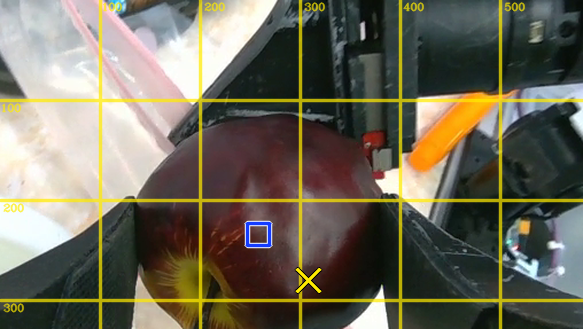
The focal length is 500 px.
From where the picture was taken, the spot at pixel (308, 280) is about 11.8 cm away.
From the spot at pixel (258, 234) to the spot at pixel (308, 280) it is 1.6 cm.
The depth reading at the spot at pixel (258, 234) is 11.7 cm.
